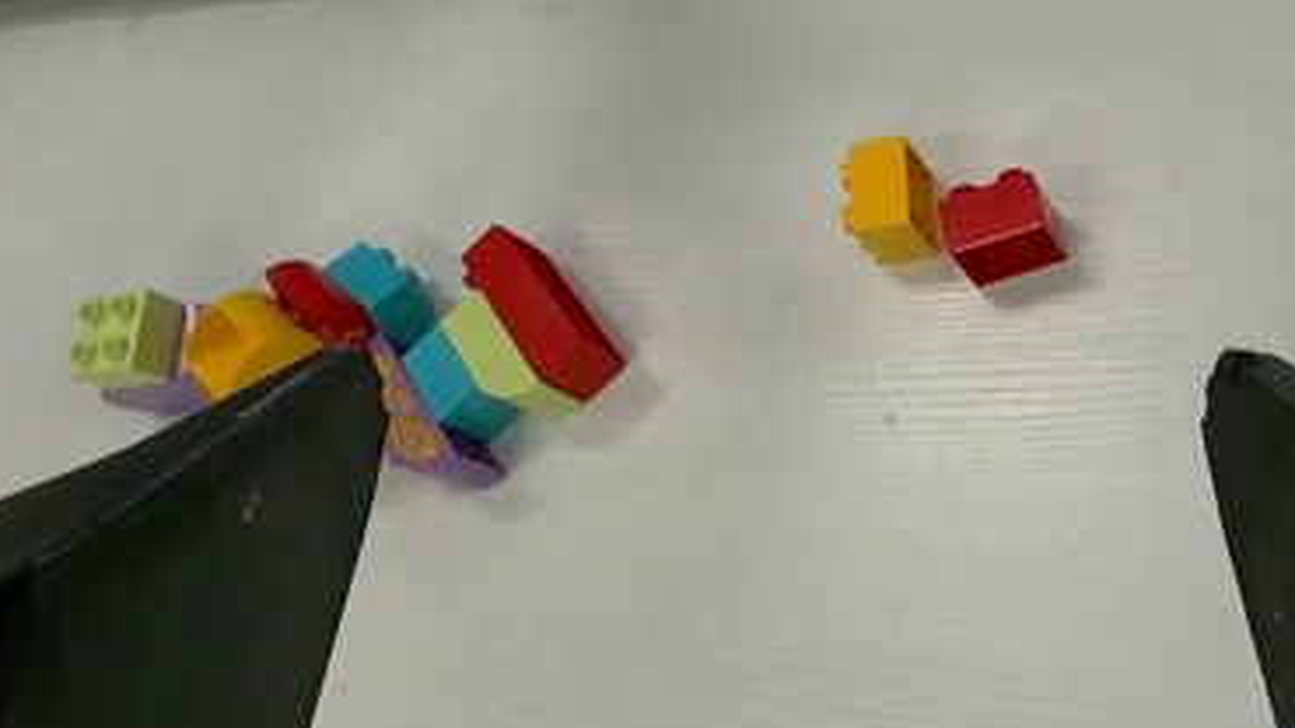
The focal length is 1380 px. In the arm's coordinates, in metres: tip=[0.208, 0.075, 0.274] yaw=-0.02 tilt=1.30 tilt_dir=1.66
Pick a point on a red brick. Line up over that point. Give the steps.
Red brick: at (1002, 225)
Going straight down, the gripper lands at: (1178, 645)
Offset right in the picture ≈ -0.034 m
Offset up in the picture ≈ 0.121 m
Picture right, in the arm's axes = (cos(yaw), sin(yaw)) = (cos(-0.02), sin(-0.02)) = (1.000, -0.020)
Picture up, in the arm's axes = (-sin(yaw), cos(yaw)) = (0.020, 1.000)
Move = offset right * picture right + offset up * picture up = -0.034 * (1.000, -0.020) + 0.121 * (0.020, 1.000) = (-0.032, 0.122) m
Goal = tip + move = (0.208, 0.075) + (-0.032, 0.122) = (0.176, 0.197) m
Distance to move = sqrt((-0.032)^2 + 0.122^2) = 0.126 m
Lined up before moving (within 0.02 m)? 0.126 >= 0.02, so no
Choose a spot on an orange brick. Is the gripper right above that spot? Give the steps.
Orange brick: at (890, 197)
Going straight down, the gripper lands at: (1178, 645)
Offset right in the picture ≈ -0.070 m
Offset up in the picture ≈ 0.137 m
Picture right, in the arm's axes = (cos(yaw), sin(yaw)) = (cos(-0.02), sin(-0.02)) = (1.000, -0.020)
Picture up, in the arm's axes = (-sin(yaw), cos(yaw)) = (0.020, 1.000)
Move = offset right * picture right + offset up * picture up = -0.070 * (1.000, -0.020) + 0.137 * (0.020, 1.000) = (-0.067, 0.138) m
Goal = tip + move = (0.208, 0.075) + (-0.067, 0.138) = (0.141, 0.213) m
Distance to move = sqrt((-0.067)^2 + 0.138^2) = 0.153 m
Lined up (within 0.02 m)? 0.153 >= 0.02, so no
